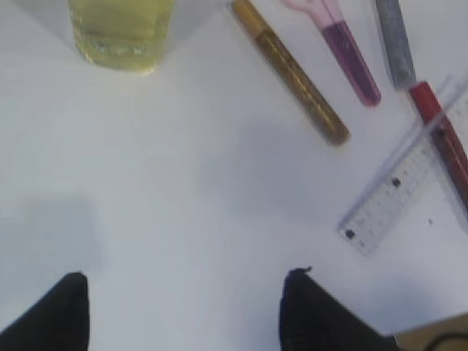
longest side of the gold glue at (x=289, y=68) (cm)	13
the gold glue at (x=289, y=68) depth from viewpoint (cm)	31
